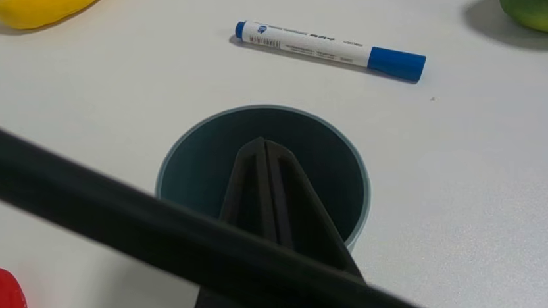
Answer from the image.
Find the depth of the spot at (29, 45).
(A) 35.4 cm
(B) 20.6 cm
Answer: A
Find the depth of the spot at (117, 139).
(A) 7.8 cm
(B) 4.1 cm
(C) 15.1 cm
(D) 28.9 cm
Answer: D
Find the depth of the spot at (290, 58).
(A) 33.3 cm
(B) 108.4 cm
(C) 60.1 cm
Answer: A
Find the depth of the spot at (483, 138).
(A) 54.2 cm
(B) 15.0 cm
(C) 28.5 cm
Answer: C
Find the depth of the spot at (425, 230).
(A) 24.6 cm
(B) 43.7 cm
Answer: A
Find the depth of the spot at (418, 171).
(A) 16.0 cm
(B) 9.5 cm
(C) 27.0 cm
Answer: C
